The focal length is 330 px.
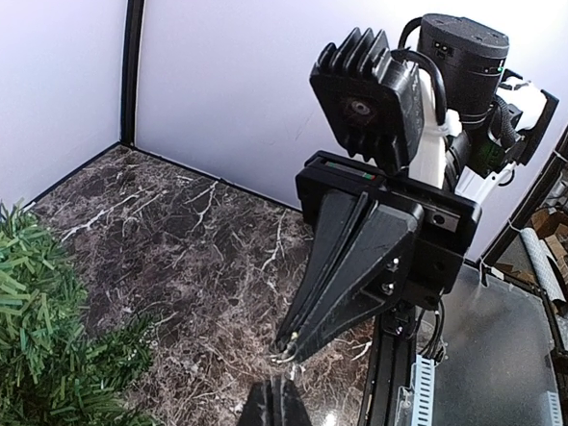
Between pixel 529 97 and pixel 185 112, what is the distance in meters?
0.72

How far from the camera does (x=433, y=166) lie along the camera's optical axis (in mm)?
152

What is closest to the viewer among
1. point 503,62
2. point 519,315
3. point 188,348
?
point 503,62

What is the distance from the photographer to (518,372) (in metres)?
0.52

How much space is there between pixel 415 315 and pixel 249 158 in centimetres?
51.4

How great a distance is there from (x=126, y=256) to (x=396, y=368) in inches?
19.42

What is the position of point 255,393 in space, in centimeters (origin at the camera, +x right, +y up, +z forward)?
(-0.7, -4.8, 7.9)

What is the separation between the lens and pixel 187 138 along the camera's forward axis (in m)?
0.81

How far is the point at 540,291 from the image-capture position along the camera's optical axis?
0.75m

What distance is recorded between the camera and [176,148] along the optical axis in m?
0.84

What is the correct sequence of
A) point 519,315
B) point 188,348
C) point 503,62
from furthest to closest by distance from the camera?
point 519,315 → point 188,348 → point 503,62

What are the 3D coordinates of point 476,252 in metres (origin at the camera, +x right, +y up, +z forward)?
(0.494, -0.098, 0.748)

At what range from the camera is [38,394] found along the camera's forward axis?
0.374ft

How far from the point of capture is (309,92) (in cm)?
66.3

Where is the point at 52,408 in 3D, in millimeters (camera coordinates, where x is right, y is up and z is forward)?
(-110, -94, 111)

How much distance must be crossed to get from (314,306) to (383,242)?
0.04 meters

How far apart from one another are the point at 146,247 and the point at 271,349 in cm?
28.0

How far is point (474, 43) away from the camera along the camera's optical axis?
145 mm

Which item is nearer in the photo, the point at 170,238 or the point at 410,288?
the point at 410,288

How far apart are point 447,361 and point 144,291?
53.9 cm

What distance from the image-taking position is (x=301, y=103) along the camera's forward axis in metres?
0.68

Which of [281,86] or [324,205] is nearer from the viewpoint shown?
[324,205]

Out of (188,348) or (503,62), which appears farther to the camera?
(188,348)
